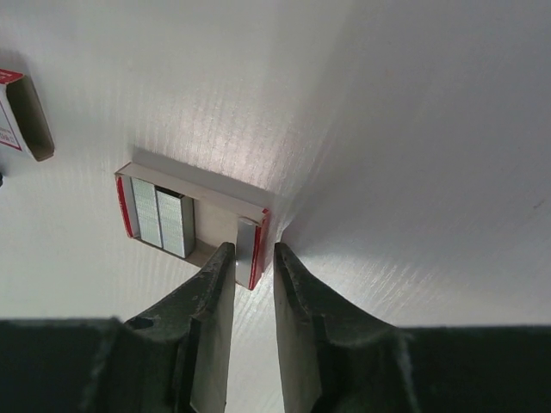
Would you say the surface at <381, 38> is behind the surface at <302, 168>, depth-wise, from the camera's view? Write 1 for yes and 0 for no.
0
Would you say the surface at <46, 27> is behind the surface at <522, 92>, depth-wise, from the camera's view? Write 1 for yes and 0 for no.
1
Would you say the surface at <400, 120> is behind the surface at <419, 277>, depth-wise, from the camera's view? Write 1 for yes and 0 for no.
0
What's the distance to the surface at <221, 103> from the camera position?
12.4cm
Work out how far the surface at <221, 103> is from the surface at <419, 277>.
9.1cm
What's the 3D distance the surface at <381, 38> to the surface at <302, 168>?
4.6cm
